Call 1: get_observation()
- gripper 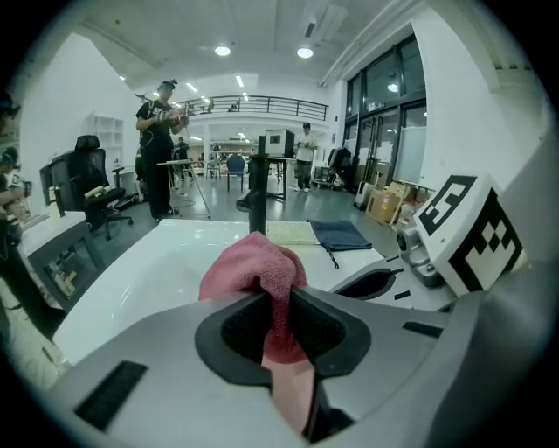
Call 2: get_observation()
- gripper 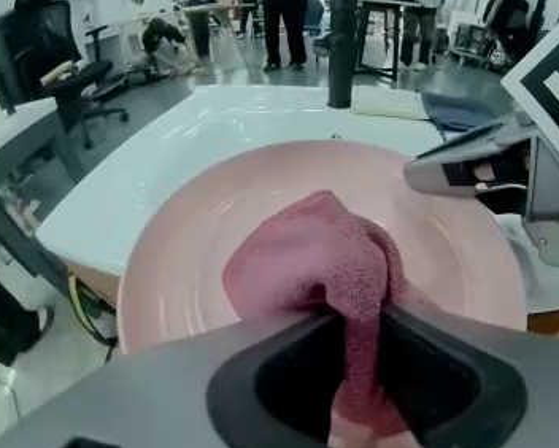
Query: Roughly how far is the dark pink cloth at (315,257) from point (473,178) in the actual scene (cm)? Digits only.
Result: 12.4
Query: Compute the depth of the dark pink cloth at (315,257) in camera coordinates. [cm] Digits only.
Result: 10.8
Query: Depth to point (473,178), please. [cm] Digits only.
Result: 12.6
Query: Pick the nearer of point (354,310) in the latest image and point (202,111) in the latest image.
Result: point (354,310) in the latest image
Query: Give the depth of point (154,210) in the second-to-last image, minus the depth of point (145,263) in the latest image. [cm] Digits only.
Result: 108.1
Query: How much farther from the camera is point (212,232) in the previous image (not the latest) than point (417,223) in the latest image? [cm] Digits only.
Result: 13.7
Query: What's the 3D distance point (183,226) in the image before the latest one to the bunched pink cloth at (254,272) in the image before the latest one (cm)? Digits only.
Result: 34.2
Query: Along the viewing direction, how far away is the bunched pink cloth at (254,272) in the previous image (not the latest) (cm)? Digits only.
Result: 9.6
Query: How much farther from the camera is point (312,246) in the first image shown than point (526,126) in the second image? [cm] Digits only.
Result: 22.9
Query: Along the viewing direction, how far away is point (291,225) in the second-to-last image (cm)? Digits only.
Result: 35.7
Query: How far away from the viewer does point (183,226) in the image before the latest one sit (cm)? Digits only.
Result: 32.7
